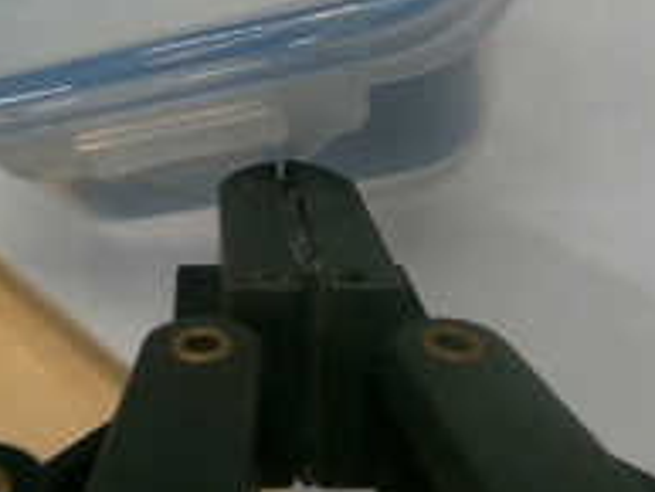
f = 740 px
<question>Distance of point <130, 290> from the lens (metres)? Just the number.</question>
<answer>0.143</answer>
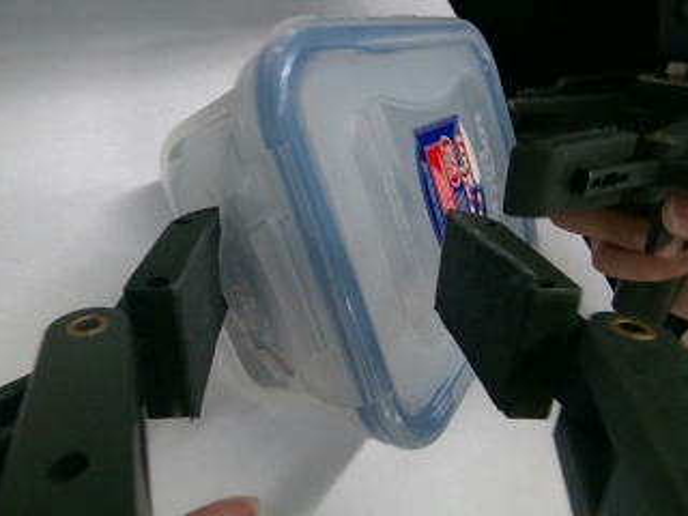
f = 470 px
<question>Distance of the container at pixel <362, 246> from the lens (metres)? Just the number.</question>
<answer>0.110</answer>
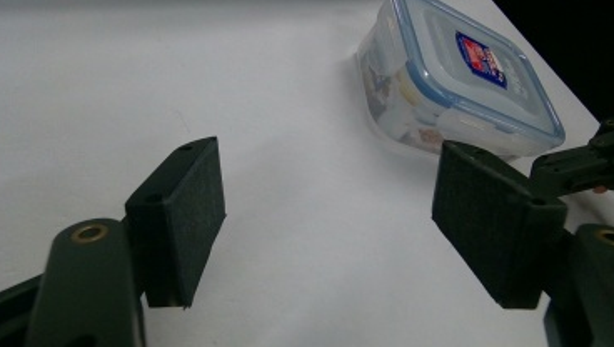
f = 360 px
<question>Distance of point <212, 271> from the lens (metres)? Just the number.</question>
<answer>0.132</answer>
